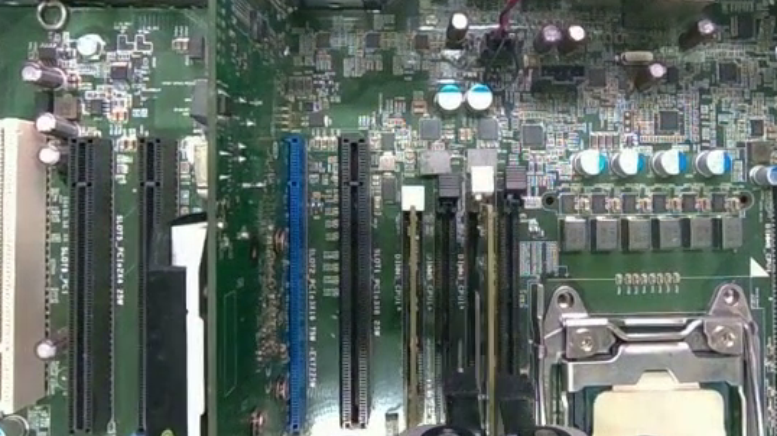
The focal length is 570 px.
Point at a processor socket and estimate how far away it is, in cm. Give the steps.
Position in the image: (657, 389)
Endpoints: (540, 378), (761, 380)
Size in the image = sqrt((761 - 540)**2 + (380 - 378)**2) = 221 px
True size ~ 7.2 cm
Distance from the camera = focal length * true size / size in the image = 570 * 7.2 / 221 = 18.6 cm
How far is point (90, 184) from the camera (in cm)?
17.3
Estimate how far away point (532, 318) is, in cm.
18.5
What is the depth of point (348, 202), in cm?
18.0
